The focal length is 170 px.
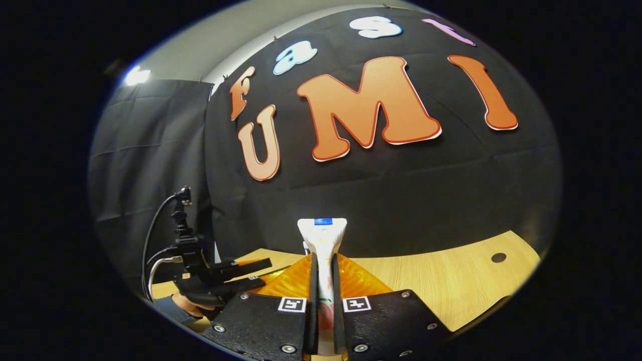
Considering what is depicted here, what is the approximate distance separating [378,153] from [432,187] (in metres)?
0.167

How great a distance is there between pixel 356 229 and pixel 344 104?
403mm

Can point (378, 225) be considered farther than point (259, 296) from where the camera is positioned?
Yes

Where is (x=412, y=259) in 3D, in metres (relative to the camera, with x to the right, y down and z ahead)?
(0.269, 0.256, 0.381)

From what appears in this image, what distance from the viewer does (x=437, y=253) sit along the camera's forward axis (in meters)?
0.352

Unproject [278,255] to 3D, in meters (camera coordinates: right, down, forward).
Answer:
(-0.187, 0.340, 0.608)

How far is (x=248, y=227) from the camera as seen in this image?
0.710 meters

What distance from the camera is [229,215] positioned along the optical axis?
724 millimetres

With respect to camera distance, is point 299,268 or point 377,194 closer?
point 299,268

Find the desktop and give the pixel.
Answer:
(451, 286)

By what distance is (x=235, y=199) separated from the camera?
2.358 feet

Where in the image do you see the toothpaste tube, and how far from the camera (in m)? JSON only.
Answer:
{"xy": [322, 240], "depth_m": 0.136}

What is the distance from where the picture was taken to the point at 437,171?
0.310 meters

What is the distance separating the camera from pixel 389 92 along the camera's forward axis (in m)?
0.308

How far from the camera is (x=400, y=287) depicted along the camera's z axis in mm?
278

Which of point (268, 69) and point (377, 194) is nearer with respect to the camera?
point (377, 194)

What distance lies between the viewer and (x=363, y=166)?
40.0 cm

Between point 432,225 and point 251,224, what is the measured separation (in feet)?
2.434

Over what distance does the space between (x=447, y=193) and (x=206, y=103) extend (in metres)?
1.327
